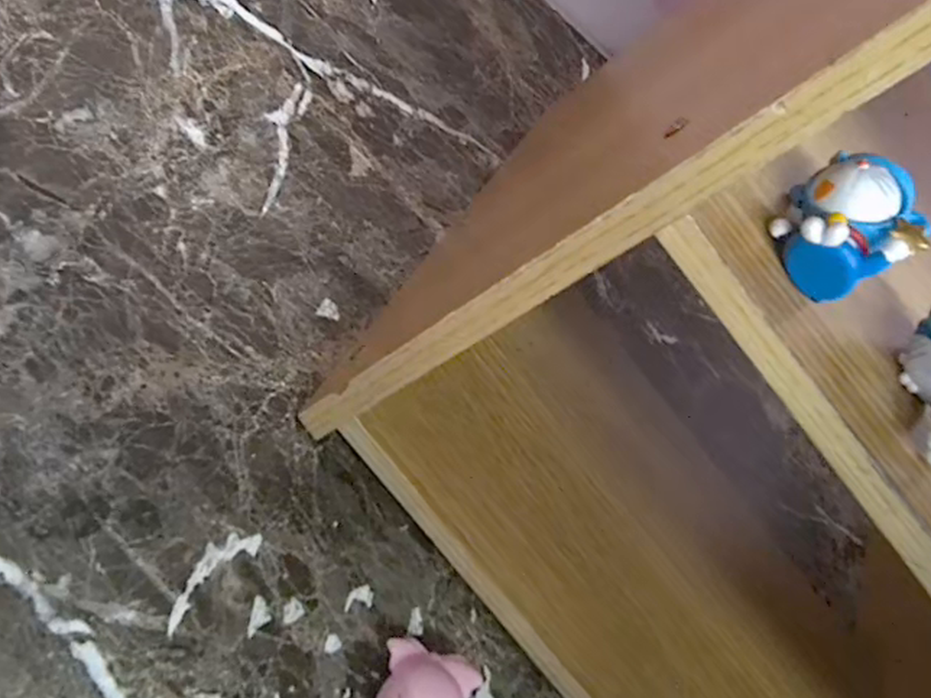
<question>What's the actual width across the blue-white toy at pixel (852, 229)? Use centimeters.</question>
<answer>3.1 centimeters.</answer>
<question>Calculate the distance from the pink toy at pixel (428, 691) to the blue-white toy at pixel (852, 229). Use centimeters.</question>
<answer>18.8 centimeters.</answer>
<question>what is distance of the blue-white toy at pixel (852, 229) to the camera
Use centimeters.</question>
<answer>26.5 centimeters.</answer>
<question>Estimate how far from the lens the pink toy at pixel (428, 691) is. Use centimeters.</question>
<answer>31.1 centimeters.</answer>
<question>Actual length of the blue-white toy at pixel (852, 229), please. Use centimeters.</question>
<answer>4.4 centimeters.</answer>
